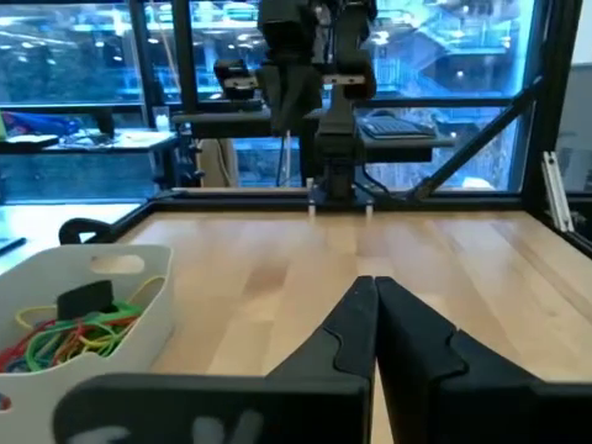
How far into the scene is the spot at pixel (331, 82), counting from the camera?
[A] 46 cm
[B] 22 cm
[A]
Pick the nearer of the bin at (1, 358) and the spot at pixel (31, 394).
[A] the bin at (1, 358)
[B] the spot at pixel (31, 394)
[B]
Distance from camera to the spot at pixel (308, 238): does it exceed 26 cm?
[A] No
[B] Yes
[B]
